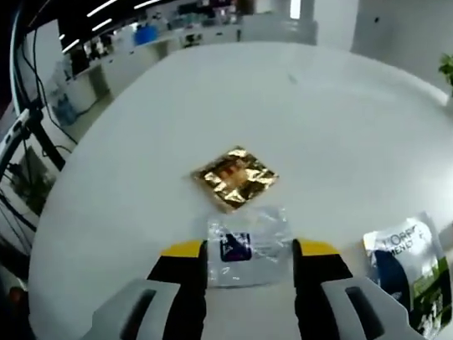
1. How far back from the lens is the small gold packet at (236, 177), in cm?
17.0 cm
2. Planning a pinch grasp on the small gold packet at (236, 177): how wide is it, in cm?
6.0 cm
